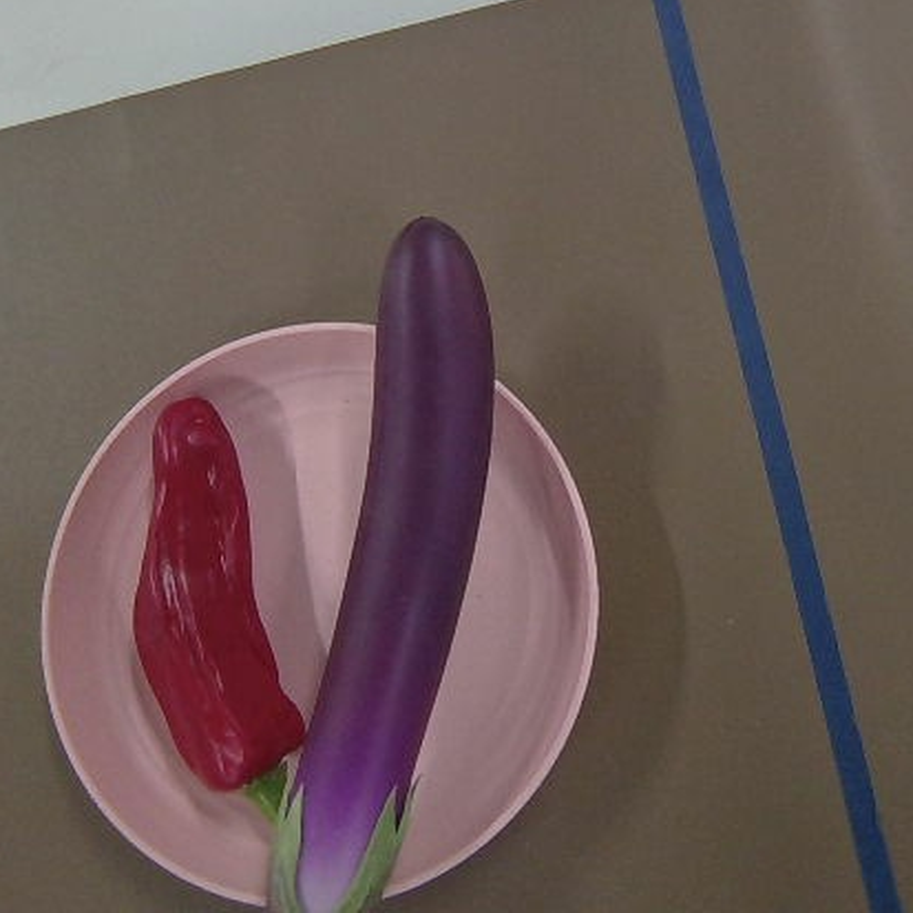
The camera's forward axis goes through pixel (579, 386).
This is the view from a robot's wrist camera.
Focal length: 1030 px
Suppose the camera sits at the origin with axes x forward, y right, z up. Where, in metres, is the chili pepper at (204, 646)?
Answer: (0.344, -0.126, -0.087)
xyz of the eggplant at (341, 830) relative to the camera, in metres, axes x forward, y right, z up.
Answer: (0.307, -0.071, -0.133)
